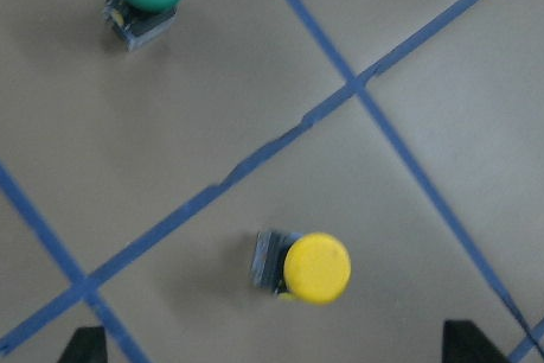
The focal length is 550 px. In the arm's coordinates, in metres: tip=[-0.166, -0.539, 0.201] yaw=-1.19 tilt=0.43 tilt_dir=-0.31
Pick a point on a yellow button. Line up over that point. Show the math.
Yellow button: pixel (318, 265)
Where the gripper would land: (166, 299)
Offset right in the image ≈ 0.070 m
Offset up in the image ≈ 0.019 m
Image right, in the arm's axes = (cos(yaw), sin(yaw)) = (cos(-1.19), sin(-1.19)) = (0.372, -0.928)
Image up, in the arm's axes = (-sin(yaw), cos(yaw)) = (0.928, 0.372)
Move = offset right * image right + offset up * image up = 0.070 * (0.372, -0.928) + 0.019 * (0.928, 0.372) = (0.044, -0.058) m
Target = tip + move = (-0.166, -0.539) + (0.044, -0.058) = (-0.122, -0.597) m
Distance to move = sqrt(0.044^2 + (-0.058)^2) = 0.073 m
Lined up before moving (within 0.02 m)? 0.073 >= 0.02, so no
